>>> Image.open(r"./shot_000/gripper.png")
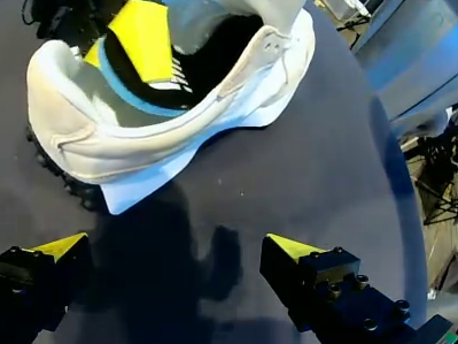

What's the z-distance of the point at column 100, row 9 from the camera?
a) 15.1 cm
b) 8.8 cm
b)
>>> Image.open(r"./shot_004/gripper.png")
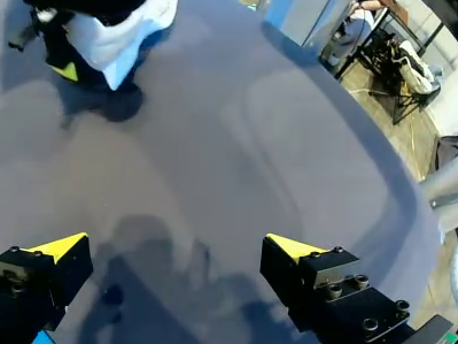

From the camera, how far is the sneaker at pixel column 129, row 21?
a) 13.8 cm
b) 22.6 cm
b)
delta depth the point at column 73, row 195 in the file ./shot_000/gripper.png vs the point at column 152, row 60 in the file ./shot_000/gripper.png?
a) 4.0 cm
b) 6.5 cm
b)
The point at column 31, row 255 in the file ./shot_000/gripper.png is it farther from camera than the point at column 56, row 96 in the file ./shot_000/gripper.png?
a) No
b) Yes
a)
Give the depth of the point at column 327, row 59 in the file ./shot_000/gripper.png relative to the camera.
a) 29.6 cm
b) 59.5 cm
a)
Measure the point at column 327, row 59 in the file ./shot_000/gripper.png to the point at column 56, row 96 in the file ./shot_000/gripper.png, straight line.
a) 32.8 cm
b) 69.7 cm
a)
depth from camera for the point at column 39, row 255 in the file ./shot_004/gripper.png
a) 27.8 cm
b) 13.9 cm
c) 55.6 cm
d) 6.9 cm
d)
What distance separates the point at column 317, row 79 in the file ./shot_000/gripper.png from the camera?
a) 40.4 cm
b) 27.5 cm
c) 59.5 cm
b)
